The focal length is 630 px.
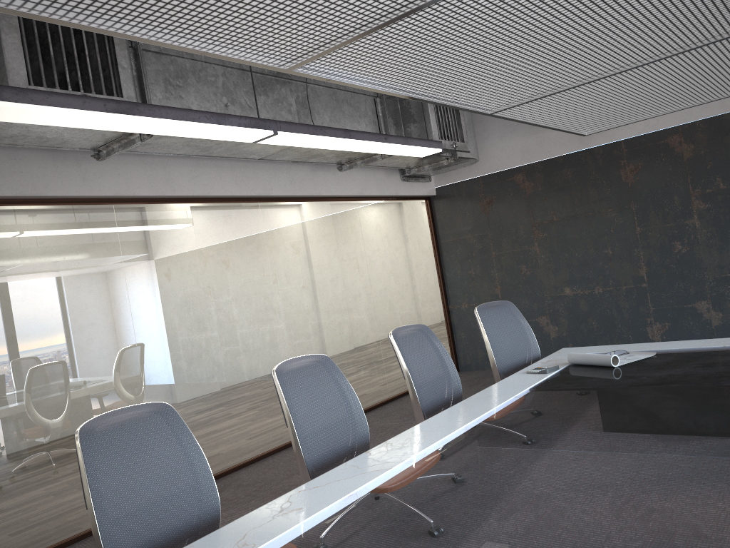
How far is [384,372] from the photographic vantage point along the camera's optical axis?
7431 millimetres

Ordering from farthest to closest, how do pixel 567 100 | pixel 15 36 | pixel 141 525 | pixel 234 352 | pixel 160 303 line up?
pixel 234 352, pixel 160 303, pixel 567 100, pixel 15 36, pixel 141 525

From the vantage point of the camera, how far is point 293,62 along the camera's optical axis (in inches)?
89.5

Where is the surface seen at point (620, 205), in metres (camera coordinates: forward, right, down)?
(7.18, 2.90, -0.78)

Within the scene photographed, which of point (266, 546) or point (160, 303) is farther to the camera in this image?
point (160, 303)

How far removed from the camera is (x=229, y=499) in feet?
15.8

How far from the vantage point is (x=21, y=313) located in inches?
172

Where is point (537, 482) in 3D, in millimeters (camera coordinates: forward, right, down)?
(2064, 565, 681)

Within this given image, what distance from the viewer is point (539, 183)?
7737 mm

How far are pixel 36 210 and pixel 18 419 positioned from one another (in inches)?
57.7

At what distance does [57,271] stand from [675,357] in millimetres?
4167

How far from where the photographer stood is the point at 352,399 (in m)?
3.17

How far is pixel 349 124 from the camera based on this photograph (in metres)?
5.78

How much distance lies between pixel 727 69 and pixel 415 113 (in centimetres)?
322

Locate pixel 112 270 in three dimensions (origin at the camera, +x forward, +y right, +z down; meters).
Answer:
(4.93, -1.97, -0.03)

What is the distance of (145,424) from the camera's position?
2.36m

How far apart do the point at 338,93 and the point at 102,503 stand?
4361 mm

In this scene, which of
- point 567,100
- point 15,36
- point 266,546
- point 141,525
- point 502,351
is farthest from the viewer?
point 502,351

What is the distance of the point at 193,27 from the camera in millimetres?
1870

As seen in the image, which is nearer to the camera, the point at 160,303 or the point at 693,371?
the point at 693,371

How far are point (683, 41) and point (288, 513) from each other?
262 cm

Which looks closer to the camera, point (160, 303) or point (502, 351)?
point (502, 351)

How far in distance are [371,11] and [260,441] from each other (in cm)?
465
